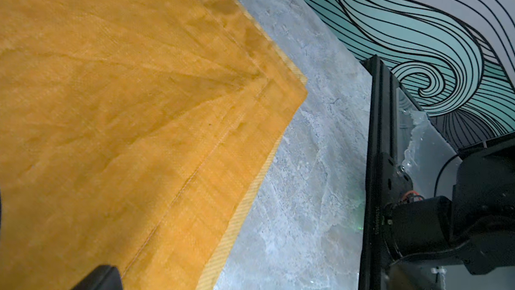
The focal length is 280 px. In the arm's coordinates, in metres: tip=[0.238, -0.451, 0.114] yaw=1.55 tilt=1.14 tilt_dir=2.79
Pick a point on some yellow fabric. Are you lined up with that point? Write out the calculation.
Yellow fabric: pixel (36, 17)
Spot straight below the gripper: (158, 288)
Offset right in the image ~ -0.109 m
Offset up in the image ~ 0.141 m
Image right, in the arm's axes = (cos(yaw), sin(yaw)) = (cos(1.55), sin(1.55)) = (0.021, 1.000)
Image up, in the arm's axes = (-sin(yaw), cos(yaw)) = (-1.000, 0.021)
Move = offset right * image right + offset up * image up = -0.109 * (0.021, 1.000) + 0.141 * (-1.000, 0.021) = (-0.143, -0.106) m
New position = tip + move = (0.238, -0.451) + (-0.143, -0.106) = (0.095, -0.557) m
Distance to move = sqrt((-0.143)**2 + (-0.106)**2) = 0.178 m
Lined up (within 0.02 m)? 0.178 >= 0.02, so no
